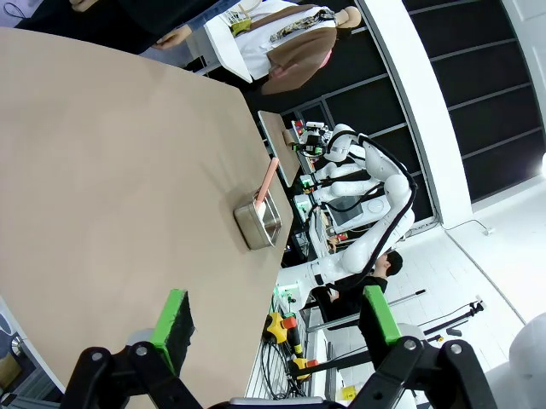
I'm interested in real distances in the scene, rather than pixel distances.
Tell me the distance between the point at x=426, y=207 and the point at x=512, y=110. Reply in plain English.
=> Roughly 2.03 m in a straight line.
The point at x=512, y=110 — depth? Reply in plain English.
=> The depth is 3.35 m.
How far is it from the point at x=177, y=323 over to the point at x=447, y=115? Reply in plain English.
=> About 4.44 m apart.
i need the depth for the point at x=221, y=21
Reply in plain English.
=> It's roughly 1.40 m from the lens.
